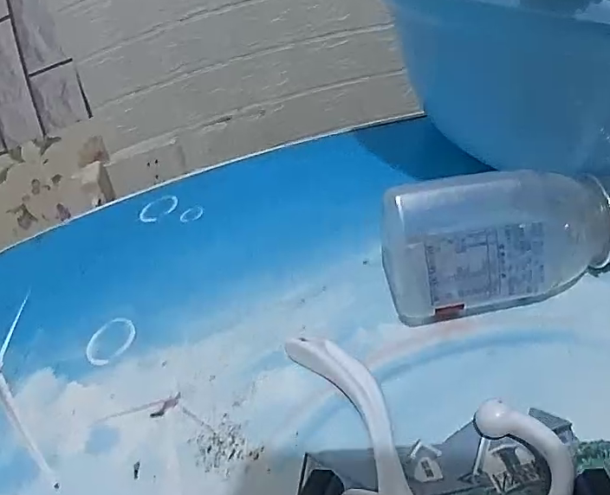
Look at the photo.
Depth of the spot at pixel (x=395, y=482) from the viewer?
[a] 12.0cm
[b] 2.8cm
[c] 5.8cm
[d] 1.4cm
[a]
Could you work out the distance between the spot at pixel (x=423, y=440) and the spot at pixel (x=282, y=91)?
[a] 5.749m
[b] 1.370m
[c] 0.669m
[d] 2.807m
[c]
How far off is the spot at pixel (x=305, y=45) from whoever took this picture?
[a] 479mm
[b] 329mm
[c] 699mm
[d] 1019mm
[c]
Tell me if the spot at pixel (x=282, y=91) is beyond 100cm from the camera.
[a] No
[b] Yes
[a]
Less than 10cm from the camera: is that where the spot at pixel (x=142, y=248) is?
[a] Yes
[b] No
[b]
